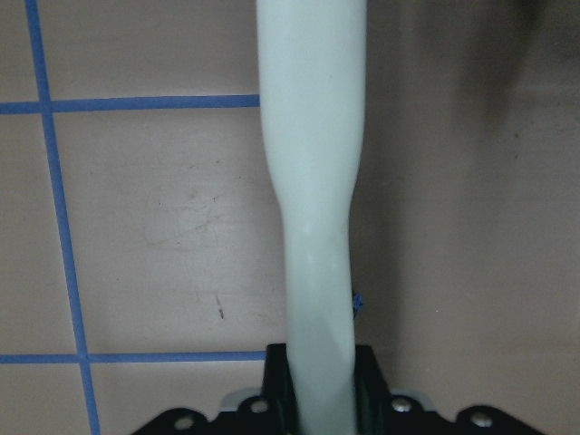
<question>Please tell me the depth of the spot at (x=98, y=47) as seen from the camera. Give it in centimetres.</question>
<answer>34.7 cm</answer>
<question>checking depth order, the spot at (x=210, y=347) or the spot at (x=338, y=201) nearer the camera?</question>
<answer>The spot at (x=338, y=201)</answer>
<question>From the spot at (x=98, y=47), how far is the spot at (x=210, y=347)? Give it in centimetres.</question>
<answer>28.6 cm</answer>
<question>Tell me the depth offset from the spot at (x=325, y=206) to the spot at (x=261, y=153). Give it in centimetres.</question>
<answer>22.3 cm</answer>
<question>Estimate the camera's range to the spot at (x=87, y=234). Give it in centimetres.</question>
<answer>38.3 cm</answer>
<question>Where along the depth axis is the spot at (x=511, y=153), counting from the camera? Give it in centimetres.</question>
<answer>36.4 cm</answer>
